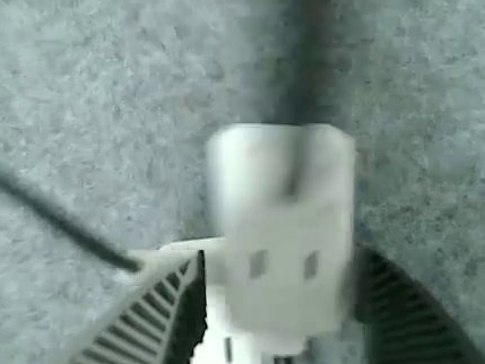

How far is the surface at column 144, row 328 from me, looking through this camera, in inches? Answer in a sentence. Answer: In this image, the depth of the surface at column 144, row 328 is roughly 4 inches.
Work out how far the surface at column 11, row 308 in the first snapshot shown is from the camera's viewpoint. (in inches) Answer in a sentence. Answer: The camera is separated from the surface at column 11, row 308 in the first snapshot shown by 7 inches.
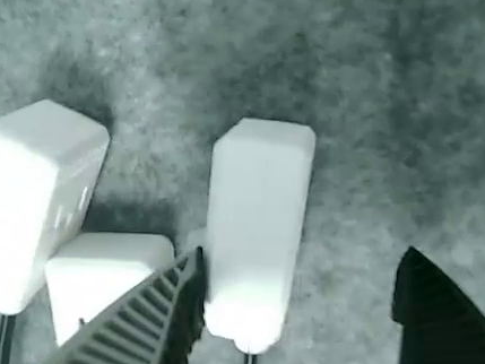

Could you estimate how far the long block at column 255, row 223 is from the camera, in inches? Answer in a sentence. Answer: The distance between the lens and the long block at column 255, row 223 is 5 inches.
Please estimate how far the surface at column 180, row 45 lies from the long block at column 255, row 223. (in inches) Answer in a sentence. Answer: The 3D distance between the surface at column 180, row 45 and the long block at column 255, row 223 comes to 2 inches.
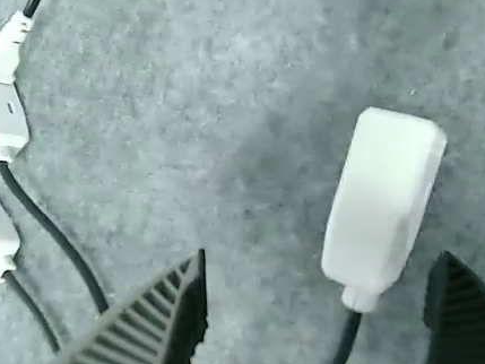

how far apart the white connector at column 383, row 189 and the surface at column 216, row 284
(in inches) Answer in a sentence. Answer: In the real scene, the white connector at column 383, row 189 and the surface at column 216, row 284 are separated by 3 inches, point to point.
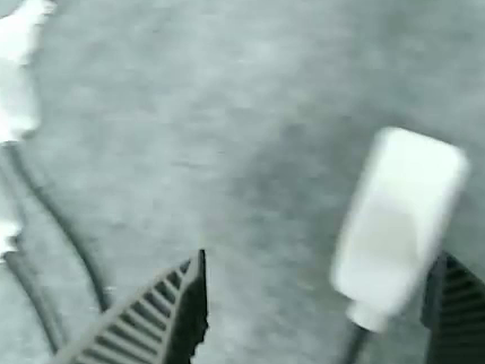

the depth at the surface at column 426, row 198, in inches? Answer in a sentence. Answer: The range from the camera to the surface at column 426, row 198 is 5 inches.
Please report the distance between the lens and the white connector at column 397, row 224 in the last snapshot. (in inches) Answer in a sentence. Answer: From where the picture was taken, the white connector at column 397, row 224 in the last snapshot is about 5 inches away.
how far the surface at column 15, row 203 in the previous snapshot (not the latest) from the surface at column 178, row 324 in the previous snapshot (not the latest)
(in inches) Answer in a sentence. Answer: Going straight from the surface at column 15, row 203 in the previous snapshot (not the latest) to the surface at column 178, row 324 in the previous snapshot (not the latest) covers 6 inches.
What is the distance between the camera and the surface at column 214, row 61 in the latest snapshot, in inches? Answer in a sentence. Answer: By my estimate, the surface at column 214, row 61 in the latest snapshot is 7 inches from the camera.
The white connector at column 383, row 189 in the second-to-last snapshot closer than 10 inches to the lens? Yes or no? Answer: Yes
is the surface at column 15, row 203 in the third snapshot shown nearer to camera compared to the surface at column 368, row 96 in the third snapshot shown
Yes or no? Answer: No
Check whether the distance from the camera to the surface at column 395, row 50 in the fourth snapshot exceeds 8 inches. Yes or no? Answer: No
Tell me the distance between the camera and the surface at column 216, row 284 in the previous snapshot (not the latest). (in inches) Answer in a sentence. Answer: The photo places the surface at column 216, row 284 in the previous snapshot (not the latest) at a depth of 7 inches.
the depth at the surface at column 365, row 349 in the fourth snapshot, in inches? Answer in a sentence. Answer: The scene depth at the surface at column 365, row 349 in the fourth snapshot is 6 inches.
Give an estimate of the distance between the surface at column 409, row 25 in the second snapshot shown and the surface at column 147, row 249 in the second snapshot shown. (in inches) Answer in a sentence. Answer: As the crow flies, the surface at column 409, row 25 in the second snapshot shown to the surface at column 147, row 249 in the second snapshot shown is 4 inches.
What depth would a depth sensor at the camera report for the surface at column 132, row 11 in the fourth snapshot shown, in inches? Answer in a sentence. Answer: The camera sees the surface at column 132, row 11 in the fourth snapshot shown at a depth of 7 inches.
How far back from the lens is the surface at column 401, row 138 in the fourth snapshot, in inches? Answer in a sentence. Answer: The z-distance from the camera to the surface at column 401, row 138 in the fourth snapshot is 5 inches.
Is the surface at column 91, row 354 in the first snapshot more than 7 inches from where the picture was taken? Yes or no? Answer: No
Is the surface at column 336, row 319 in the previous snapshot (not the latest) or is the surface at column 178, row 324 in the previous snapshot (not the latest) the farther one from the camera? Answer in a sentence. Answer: Comparing the surface at column 178, row 324 in the previous snapshot (not the latest) and the surface at column 336, row 319 in the previous snapshot (not the latest), the more distant object is the surface at column 336, row 319 in the previous snapshot (not the latest).
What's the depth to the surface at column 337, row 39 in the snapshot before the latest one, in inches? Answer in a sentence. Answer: The photo places the surface at column 337, row 39 in the snapshot before the latest one at a depth of 6 inches.
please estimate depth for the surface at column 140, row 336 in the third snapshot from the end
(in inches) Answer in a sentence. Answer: The z-distance from the camera to the surface at column 140, row 336 in the third snapshot from the end is 4 inches.
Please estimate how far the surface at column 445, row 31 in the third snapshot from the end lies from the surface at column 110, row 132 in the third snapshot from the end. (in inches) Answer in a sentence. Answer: The direct distance between the surface at column 445, row 31 in the third snapshot from the end and the surface at column 110, row 132 in the third snapshot from the end works out to 4 inches.
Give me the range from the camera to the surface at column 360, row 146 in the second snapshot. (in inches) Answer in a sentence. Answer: The distance from the camera to the surface at column 360, row 146 in the second snapshot is 6 inches.
